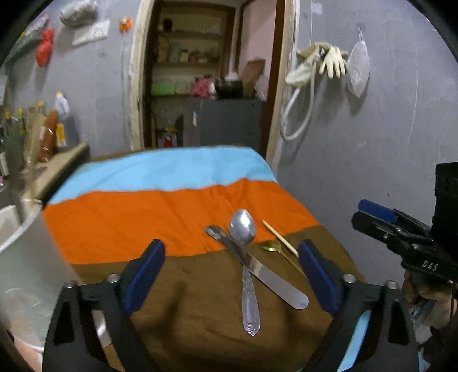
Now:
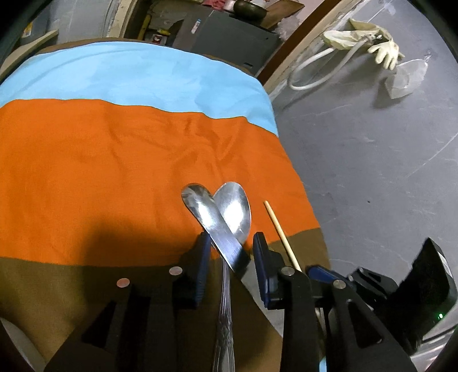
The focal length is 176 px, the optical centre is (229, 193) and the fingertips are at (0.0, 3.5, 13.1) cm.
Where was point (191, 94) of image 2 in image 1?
[208, 175]
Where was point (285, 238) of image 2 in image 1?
[280, 236]
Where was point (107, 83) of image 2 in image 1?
[156, 180]
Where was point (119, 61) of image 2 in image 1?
[157, 165]
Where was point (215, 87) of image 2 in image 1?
[222, 165]
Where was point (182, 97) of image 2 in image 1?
[203, 178]
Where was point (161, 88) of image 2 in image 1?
[189, 175]
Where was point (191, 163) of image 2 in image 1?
[218, 209]
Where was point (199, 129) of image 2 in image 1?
[218, 193]
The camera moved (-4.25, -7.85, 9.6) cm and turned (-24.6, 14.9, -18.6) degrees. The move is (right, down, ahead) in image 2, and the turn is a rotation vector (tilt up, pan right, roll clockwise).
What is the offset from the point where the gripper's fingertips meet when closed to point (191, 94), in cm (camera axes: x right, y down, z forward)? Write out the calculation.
Same point in image 1: (208, 175)
Lens distortion: too large to triangulate
Estimated depth ≈ 18.9 cm
Right of the camera ≈ -4.8 cm
Down from the camera ≈ -12.2 cm
From the fingertips = (right, down, depth) - fingertips = (-4.8, -12.2, 18.9) - (0.0, 3.5, 13.1) = (-4.8, -15.7, 5.8) cm
Is that point where the fingertips would close? no
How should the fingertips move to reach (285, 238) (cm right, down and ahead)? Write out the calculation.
Same point in image 1: (280, 236)
Lens distortion: small
Corrected for the turn = (280, 236) rotated by (24.6, -14.9, 18.6) degrees = (229, 166)
Parallax in y = 166 - 238 = -72 px
Pixels from centre = 166 - 193 = -27 px
Depth = (focal length × move down - pixels from centre × move ahead) / parallax = (176 × (-7.85) - (-27) × 9.6) / (-72) = (-1381.6 - (-259.2)) / (-72) = -1122.4 / (-72) = 15.6 cm
Right of the camera ≈ 5.2 cm
Down from the camera ≈ 4.3 cm
From the fingertips = (right, down, depth) - fingertips = (5.2, 4.3, 15.6) - (0.0, 3.5, 13.1) = (5.2, 0.8, 2.5) cm
Is that point where the fingertips would close? no
